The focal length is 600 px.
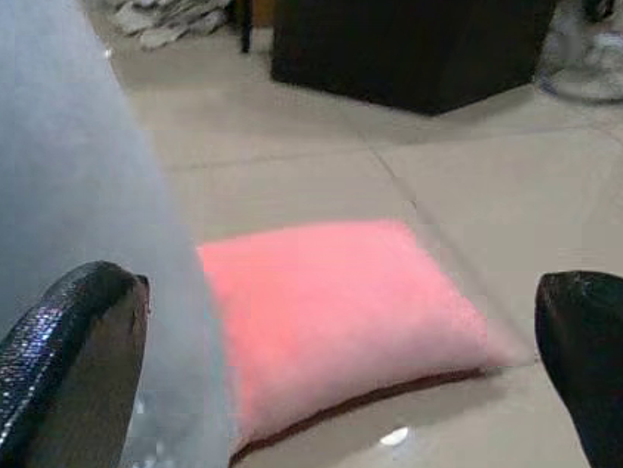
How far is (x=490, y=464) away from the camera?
2.029ft

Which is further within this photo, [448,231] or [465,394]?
[448,231]

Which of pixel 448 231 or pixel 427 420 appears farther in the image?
pixel 448 231

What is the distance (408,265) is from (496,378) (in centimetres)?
16.9

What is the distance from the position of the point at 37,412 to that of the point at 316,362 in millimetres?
541

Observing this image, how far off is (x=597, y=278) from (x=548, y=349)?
1.5 cm

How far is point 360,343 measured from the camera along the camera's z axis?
2.012ft

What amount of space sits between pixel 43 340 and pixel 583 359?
7.3cm

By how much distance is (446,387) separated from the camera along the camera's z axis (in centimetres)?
68.5

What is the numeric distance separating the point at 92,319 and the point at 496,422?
2.145 feet

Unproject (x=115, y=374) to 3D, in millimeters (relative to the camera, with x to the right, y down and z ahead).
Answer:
(-28, 20, 85)

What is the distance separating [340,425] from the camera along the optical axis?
2.089ft

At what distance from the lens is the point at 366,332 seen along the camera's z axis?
0.620m

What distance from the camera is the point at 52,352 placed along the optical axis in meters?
0.069

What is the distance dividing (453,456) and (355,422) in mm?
106

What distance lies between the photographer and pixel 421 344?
25.04 inches

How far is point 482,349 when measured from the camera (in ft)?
2.168

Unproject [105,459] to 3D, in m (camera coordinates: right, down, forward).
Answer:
(-0.029, 0.032, 0.084)

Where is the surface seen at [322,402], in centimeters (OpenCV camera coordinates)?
(1.1, 16.8, 59.7)

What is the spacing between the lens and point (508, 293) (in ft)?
2.689
